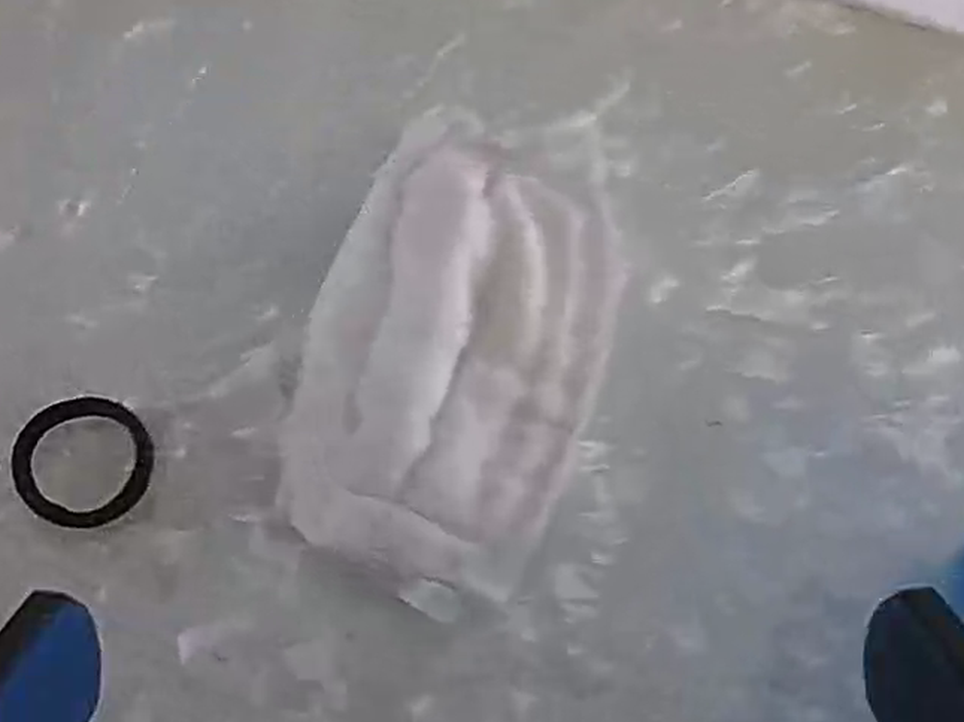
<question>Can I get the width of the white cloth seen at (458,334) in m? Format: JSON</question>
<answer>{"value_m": 0.094}</answer>
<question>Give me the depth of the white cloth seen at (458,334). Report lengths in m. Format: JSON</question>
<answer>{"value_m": 0.284}</answer>
